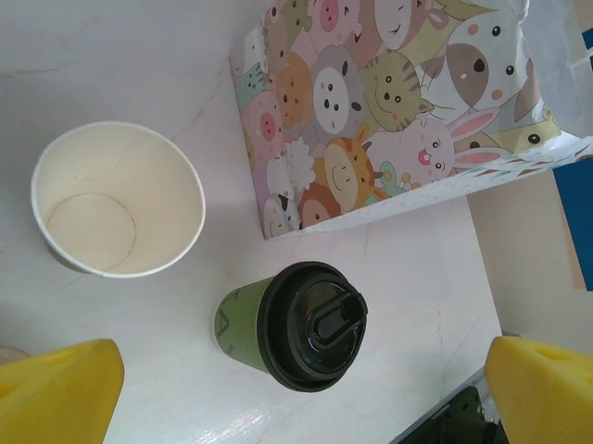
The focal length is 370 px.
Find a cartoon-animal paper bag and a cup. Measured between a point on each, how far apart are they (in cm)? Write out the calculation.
Cartoon-animal paper bag: at (384, 108), depth ~ 24.1 cm
Cup: at (293, 324), depth ~ 23.3 cm
Offset in the image plane ~ 15.3 cm
Depth offset = 24.1 - 23.3 = 0.8 cm
Distance = sqrt(offset in the image plane**2 + depth offset**2) = sqrt(15.3**2 + 0.8**2) = 15.3 cm
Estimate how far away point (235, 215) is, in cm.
36.4
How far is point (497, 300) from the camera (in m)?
0.721
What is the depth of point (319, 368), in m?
0.237
